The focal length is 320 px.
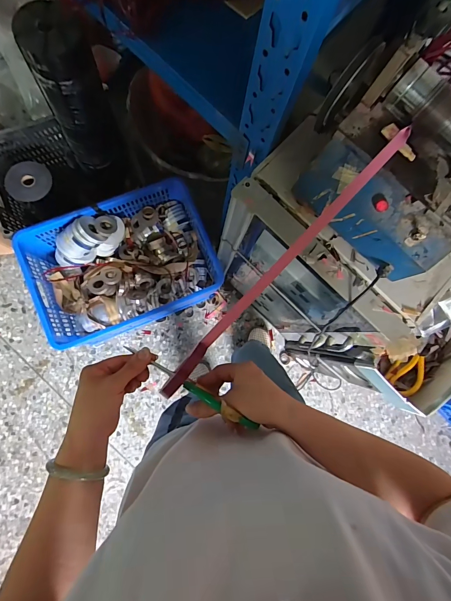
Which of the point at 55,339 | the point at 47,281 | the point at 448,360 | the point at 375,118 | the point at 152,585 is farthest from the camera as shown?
the point at 47,281

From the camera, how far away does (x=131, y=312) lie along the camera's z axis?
1.19 m

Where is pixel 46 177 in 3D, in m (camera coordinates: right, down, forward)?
(-0.622, -0.427, 1.114)

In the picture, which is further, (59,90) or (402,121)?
(59,90)

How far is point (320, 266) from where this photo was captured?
0.59 meters

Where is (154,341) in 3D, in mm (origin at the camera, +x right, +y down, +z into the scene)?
(-300, 173, 1351)

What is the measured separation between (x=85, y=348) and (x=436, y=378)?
3.933 ft

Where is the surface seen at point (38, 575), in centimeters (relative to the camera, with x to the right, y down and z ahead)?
(-18.8, 27.7, 32.3)

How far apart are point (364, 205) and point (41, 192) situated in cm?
109.5

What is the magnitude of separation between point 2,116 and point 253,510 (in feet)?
5.86

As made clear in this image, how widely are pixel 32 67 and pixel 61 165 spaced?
0.46 metres

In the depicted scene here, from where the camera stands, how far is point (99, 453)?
38.2 centimetres

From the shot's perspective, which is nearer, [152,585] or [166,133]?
[152,585]

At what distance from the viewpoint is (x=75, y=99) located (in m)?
0.86

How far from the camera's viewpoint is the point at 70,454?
0.36 metres

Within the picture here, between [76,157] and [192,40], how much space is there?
639 mm

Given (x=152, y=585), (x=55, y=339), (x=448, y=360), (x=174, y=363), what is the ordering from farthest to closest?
(x=174, y=363) > (x=55, y=339) > (x=448, y=360) > (x=152, y=585)

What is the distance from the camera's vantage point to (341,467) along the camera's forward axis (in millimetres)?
363

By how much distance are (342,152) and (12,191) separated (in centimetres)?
111.6

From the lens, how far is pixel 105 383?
389mm

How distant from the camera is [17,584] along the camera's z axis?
0.32 m

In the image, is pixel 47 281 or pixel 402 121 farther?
pixel 47 281

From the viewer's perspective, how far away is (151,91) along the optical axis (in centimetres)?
127.5
